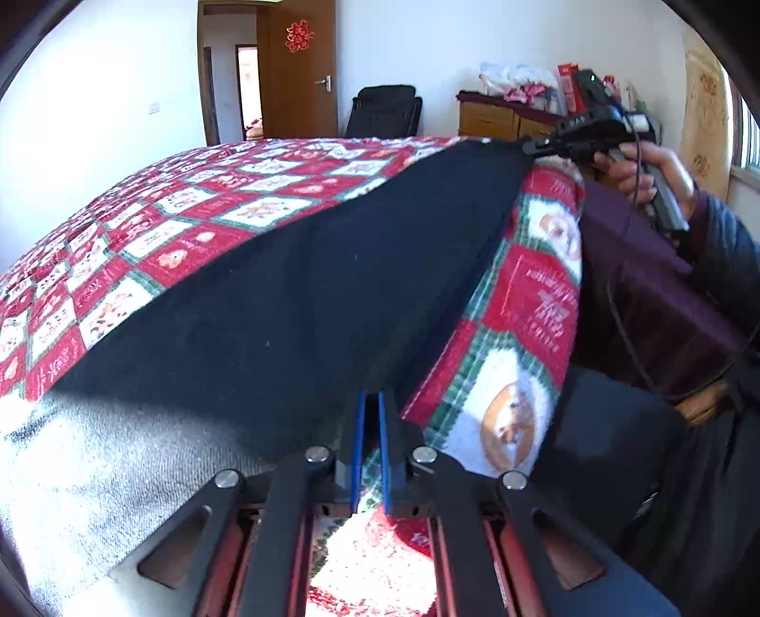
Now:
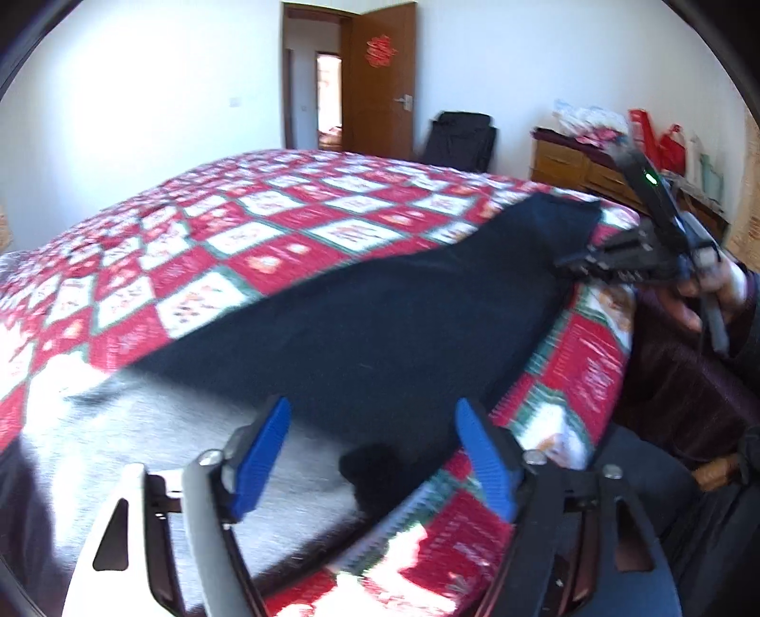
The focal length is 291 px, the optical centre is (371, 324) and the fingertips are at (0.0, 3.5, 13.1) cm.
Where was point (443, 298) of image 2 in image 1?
[351, 254]
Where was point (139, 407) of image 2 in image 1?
[60, 431]
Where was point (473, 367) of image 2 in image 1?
[393, 321]
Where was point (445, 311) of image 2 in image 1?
[353, 267]
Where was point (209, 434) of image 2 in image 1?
[119, 445]
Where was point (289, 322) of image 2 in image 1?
[192, 312]
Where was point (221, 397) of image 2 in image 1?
[130, 405]
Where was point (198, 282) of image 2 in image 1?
[114, 292]
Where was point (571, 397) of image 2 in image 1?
[524, 338]
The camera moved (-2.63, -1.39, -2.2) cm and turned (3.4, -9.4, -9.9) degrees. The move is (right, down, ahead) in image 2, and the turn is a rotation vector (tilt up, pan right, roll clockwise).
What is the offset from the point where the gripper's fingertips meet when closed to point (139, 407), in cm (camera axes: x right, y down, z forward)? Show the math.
In image 1: (60, 431)
Lens distortion: too large to triangulate
Depth: about 12.5 cm
Right of the camera: about -13.5 cm
Down from the camera: about 4.9 cm
From the fingertips = (right, down, depth) - fingertips = (-13.5, 4.9, 12.5) - (0.0, 3.5, 13.1) = (-13.5, 1.4, -0.6) cm
Between the fingers? no
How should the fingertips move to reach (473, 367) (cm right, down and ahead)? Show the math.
In image 1: (393, 321)
Lens distortion: too large to triangulate
Depth: about 17.0 cm
Right of the camera: about 6.3 cm
Down from the camera: about 2.6 cm
From the fingertips = (right, down, depth) - fingertips = (6.3, 2.6, 17.0) - (0.0, 3.5, 13.1) = (6.3, -0.9, 3.9) cm
Between the fingers? no
